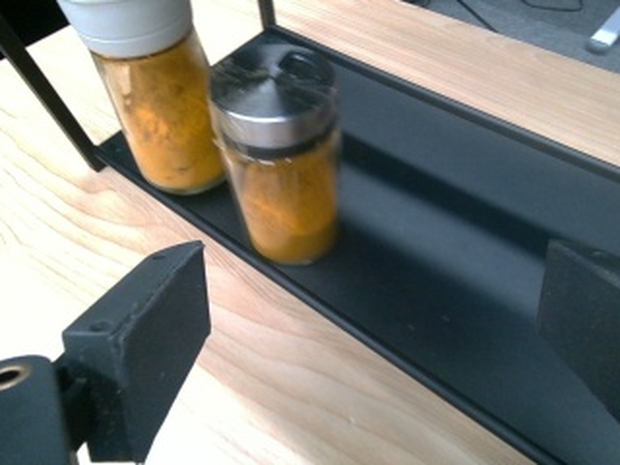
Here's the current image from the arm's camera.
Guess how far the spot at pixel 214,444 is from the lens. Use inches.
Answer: The spot at pixel 214,444 sits about 8.8in away.
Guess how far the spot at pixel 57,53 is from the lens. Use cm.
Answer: 45.3cm or so.
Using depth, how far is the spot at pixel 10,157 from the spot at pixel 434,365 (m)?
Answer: Looks like 0.377m.
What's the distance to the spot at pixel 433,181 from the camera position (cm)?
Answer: It's 30.6cm away.
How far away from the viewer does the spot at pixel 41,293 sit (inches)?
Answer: It's about 11.4in away.
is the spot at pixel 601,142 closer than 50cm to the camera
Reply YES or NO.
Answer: YES.
